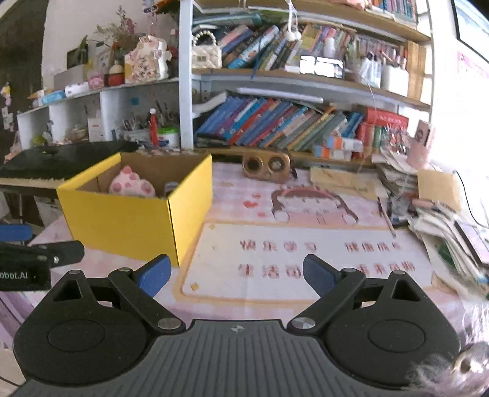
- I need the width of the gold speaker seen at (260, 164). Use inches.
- Looks like 3.3 inches.
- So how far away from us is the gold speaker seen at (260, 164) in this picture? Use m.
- It's about 0.639 meters away.
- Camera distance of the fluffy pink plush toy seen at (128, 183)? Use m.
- 0.461 meters.
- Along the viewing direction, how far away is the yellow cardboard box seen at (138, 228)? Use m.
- 0.313 meters.
